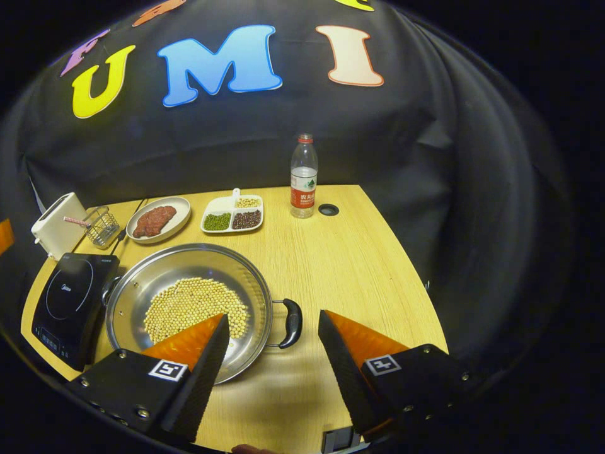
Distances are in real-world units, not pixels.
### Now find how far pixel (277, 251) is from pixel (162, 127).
About 53.4 cm

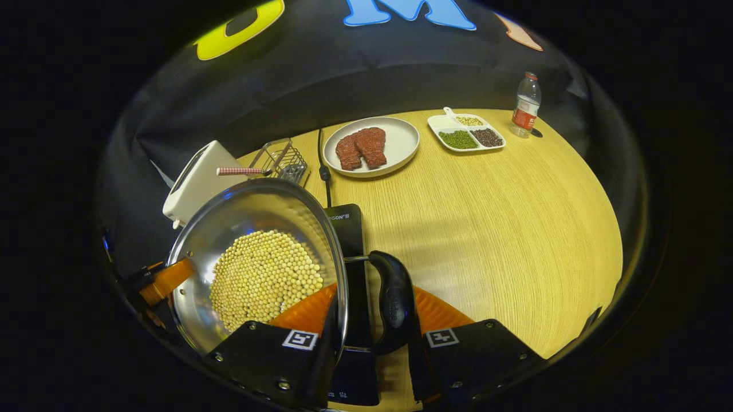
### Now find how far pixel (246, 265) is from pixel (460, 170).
About 38.3 cm

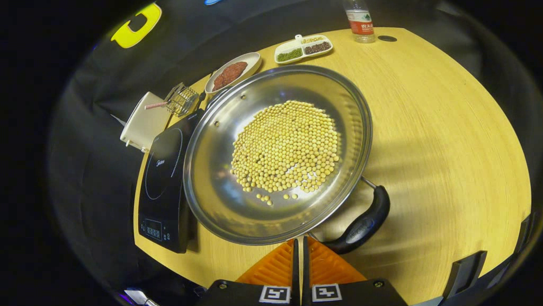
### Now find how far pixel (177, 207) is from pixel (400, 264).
About 36.8 cm

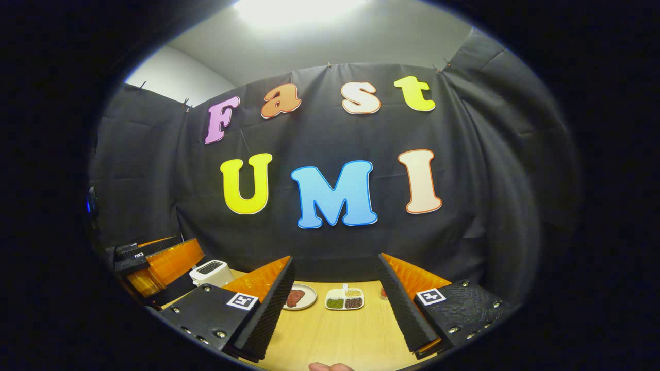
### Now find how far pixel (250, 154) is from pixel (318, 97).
About 49.9 cm

